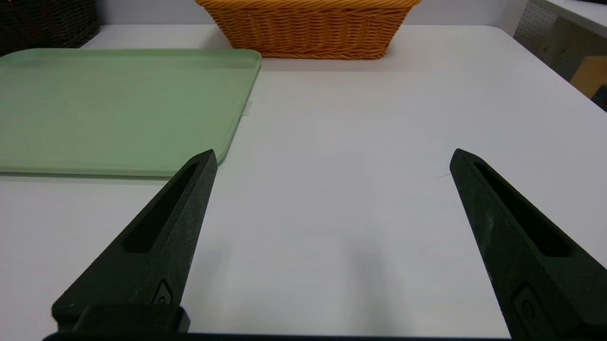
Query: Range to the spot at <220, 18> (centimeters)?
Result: 40.4cm.
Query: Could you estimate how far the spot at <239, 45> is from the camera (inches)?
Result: 17.7in.
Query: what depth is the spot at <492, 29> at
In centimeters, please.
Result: 54.9cm.
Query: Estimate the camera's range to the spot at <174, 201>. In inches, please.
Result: 3.7in.
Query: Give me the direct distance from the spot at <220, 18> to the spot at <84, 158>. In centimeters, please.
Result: 24.4cm.
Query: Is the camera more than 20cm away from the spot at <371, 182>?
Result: Yes.
